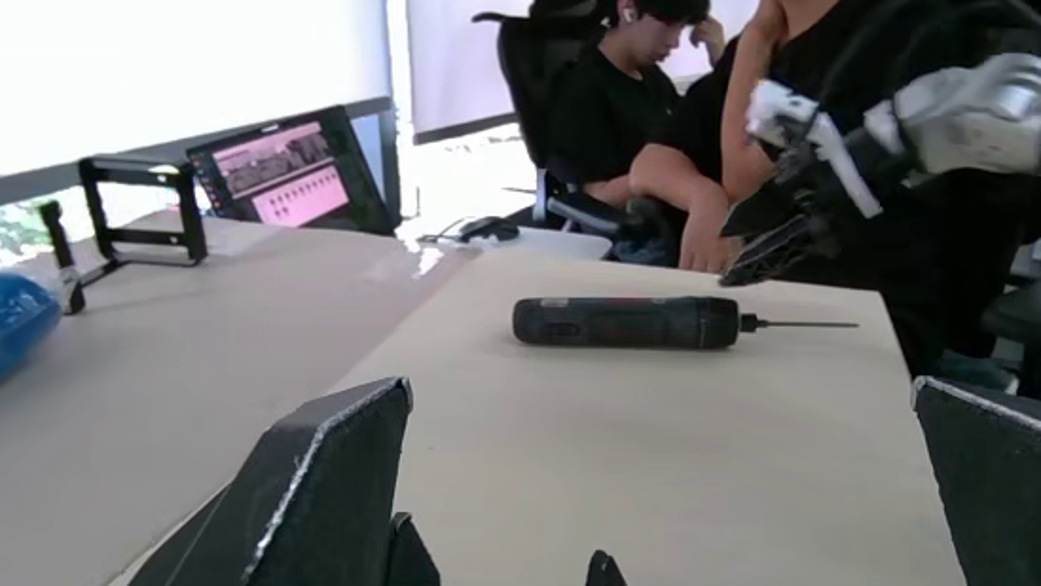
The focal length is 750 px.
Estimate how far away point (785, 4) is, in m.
0.927
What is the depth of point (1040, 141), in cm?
42.9
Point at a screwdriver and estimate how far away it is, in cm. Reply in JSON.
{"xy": [545, 321], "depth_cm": 57.0}
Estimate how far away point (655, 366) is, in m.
0.549
